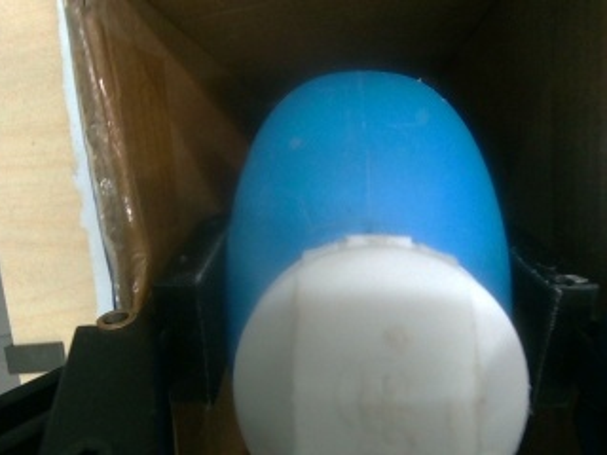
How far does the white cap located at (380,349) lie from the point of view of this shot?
Roughly 0.057 metres from the viewpoint.

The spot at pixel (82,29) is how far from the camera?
0.076 metres, roughly.

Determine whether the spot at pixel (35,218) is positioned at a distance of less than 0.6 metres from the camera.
Yes.

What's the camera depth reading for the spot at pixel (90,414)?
Its depth is about 0.055 metres.

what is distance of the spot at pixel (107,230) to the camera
That's 0.083 metres.

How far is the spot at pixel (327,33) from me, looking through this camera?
The depth is 0.125 metres.

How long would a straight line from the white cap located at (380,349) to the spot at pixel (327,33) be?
Just about 0.102 metres.

